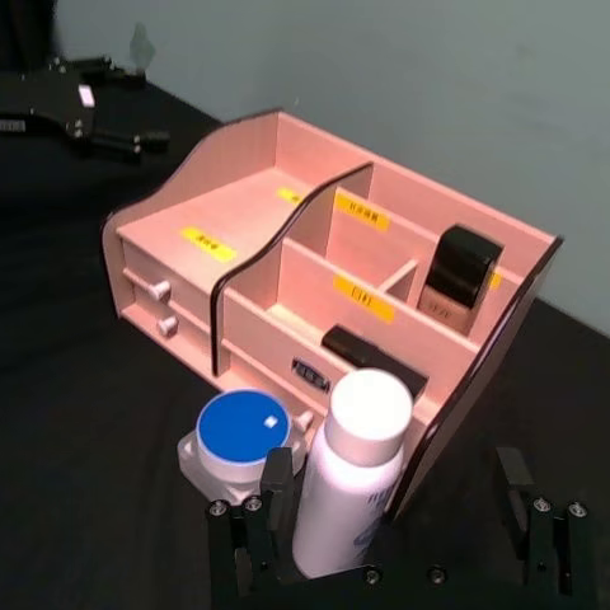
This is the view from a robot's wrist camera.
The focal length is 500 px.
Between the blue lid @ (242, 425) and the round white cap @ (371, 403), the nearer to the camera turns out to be the round white cap.
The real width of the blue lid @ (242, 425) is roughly 2 in.
